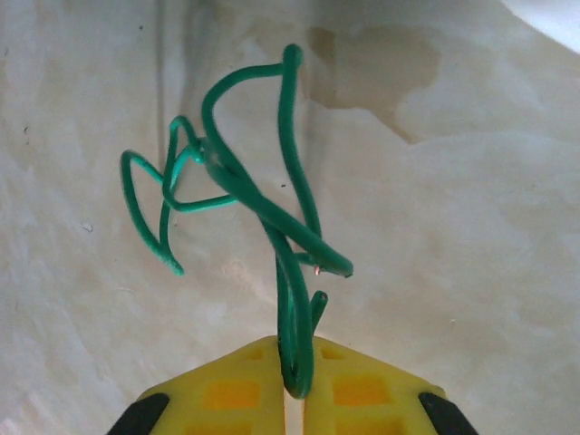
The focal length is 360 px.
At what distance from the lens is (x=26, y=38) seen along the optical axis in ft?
0.512

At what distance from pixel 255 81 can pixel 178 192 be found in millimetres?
48

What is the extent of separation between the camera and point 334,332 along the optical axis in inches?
4.40

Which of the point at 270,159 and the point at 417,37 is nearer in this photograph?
the point at 417,37

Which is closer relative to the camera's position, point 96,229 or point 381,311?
point 381,311

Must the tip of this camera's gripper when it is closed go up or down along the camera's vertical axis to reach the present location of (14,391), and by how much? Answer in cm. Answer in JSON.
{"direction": "down", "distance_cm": 5.4}

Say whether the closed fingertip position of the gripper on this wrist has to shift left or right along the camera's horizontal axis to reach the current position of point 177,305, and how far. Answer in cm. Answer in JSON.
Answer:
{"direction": "left", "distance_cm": 4.4}

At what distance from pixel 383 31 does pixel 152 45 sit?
0.273ft

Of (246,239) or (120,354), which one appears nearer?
(246,239)

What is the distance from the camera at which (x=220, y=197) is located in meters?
0.124

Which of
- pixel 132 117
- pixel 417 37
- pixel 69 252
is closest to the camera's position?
pixel 417 37

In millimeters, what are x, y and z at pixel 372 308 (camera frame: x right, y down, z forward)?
(24, 26, 106)

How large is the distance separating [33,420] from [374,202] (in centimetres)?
20.5

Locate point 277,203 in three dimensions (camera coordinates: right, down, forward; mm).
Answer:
(-4, -6, 115)

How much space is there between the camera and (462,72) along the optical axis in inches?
3.59

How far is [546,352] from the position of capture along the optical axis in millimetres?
90

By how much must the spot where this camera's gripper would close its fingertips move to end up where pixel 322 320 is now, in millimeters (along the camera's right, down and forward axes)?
(10, -4, 20)

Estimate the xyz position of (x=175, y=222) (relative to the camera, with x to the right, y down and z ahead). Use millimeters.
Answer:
(-43, 0, 133)

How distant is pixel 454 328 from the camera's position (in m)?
0.098

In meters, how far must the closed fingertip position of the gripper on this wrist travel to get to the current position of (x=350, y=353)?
0.020

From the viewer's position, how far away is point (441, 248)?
97mm

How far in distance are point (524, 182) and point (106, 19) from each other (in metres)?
0.155

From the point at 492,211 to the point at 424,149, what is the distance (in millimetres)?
24

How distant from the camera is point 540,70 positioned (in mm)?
85

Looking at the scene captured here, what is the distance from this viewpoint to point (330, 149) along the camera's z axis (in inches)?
4.21

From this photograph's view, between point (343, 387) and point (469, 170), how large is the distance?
63 mm

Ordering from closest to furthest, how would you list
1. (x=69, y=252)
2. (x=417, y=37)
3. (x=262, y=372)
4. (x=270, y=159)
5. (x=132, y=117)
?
1. (x=262, y=372)
2. (x=417, y=37)
3. (x=270, y=159)
4. (x=132, y=117)
5. (x=69, y=252)
